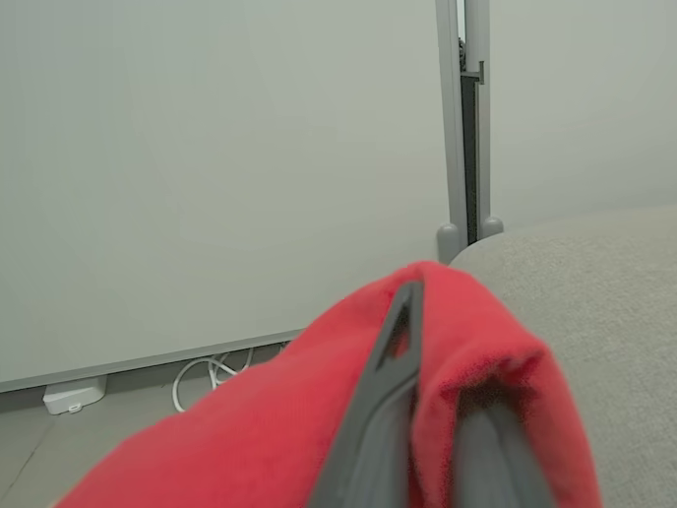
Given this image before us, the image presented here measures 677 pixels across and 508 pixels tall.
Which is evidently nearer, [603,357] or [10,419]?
[603,357]

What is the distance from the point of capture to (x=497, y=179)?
0.787 m

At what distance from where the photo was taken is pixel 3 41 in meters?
0.695

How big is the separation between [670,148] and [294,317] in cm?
73.7

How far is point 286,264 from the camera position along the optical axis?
0.848m

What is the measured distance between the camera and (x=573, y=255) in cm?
42.8

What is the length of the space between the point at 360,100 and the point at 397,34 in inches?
4.17

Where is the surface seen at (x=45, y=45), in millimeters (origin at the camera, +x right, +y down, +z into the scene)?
(-375, -270, 697)

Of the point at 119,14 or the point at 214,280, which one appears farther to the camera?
the point at 214,280

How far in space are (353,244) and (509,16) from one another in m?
0.430

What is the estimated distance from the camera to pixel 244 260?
843mm

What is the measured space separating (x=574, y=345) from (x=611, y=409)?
6.5cm

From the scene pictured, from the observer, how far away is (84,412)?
94.4cm

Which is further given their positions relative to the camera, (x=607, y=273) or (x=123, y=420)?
(x=123, y=420)

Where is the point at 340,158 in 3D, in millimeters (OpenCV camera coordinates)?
(5, -150, 767)

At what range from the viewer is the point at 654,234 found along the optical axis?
425 millimetres

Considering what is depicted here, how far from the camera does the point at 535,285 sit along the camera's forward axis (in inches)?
15.89

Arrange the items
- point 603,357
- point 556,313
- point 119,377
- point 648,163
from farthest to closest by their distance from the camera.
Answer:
1. point 119,377
2. point 648,163
3. point 556,313
4. point 603,357

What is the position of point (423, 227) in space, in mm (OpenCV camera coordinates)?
(146, -46, 823)

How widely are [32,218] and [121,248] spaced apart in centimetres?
12.5

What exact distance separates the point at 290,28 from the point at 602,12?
0.457 meters

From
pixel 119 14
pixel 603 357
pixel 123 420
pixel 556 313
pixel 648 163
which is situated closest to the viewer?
pixel 603 357

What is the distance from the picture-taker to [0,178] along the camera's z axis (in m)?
0.775
